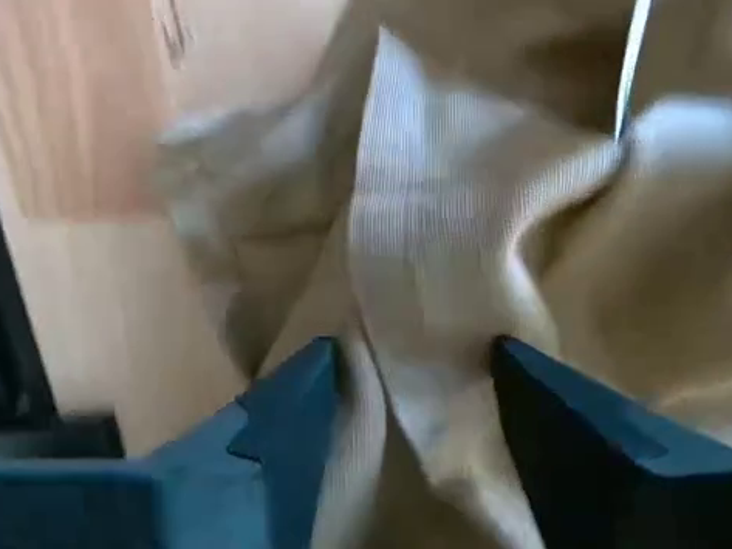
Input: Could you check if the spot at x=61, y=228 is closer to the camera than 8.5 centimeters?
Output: No
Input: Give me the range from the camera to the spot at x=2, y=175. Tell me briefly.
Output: The depth is 14.8 centimeters.
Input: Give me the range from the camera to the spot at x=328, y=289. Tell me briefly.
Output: The camera is 12.9 centimeters from the spot at x=328, y=289.
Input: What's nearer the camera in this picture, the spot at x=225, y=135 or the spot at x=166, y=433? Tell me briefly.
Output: the spot at x=225, y=135
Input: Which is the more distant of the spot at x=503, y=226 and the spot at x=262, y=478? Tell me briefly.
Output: The spot at x=503, y=226 is farther.
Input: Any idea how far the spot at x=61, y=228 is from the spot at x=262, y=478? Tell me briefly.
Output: Approximately 13.2 centimeters.
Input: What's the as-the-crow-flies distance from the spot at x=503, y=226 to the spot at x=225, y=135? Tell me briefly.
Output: About 8.1 centimeters apart.
